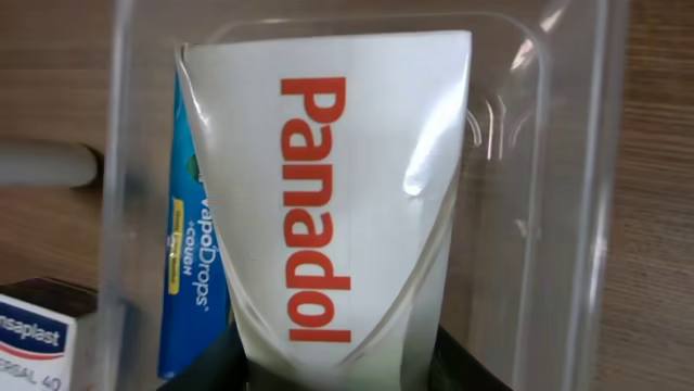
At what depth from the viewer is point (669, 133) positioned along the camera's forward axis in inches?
5.97

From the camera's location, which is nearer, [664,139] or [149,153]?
[664,139]

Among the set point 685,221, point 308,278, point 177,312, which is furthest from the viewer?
point 685,221

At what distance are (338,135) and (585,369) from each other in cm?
17.8

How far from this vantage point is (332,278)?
6.0cm

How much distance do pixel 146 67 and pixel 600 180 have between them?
260 mm

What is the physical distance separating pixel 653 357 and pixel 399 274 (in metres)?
0.169

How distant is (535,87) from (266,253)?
0.158 metres

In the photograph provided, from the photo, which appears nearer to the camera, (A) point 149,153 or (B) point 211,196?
(B) point 211,196

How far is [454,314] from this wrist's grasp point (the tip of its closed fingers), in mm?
101

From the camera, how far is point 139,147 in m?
0.224

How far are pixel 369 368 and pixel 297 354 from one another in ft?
0.043

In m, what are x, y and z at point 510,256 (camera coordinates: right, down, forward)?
(0.080, 0.030, 0.169)

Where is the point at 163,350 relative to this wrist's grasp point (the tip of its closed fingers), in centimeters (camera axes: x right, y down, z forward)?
(-6.0, 1.7, 2.2)

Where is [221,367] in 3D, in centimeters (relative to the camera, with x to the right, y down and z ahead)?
(-2.1, 3.0, 6.1)

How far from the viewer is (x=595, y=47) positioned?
0.519ft

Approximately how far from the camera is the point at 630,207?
156 millimetres

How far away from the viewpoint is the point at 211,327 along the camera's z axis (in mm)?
113

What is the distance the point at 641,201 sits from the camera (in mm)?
155

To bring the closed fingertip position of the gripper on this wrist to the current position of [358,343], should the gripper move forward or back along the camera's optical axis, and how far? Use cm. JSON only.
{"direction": "back", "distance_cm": 3.3}

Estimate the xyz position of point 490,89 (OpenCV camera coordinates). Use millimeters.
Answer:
(71, -51, 170)

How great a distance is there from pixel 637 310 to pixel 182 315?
18.9cm

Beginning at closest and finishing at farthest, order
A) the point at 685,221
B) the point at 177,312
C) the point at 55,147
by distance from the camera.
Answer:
the point at 177,312, the point at 685,221, the point at 55,147

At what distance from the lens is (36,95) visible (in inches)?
9.64

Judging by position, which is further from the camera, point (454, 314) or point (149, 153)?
point (149, 153)

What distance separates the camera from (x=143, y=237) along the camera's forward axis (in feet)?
0.732

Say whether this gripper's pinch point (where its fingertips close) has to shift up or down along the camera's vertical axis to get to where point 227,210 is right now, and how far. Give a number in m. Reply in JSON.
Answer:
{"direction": "up", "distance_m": 0.032}
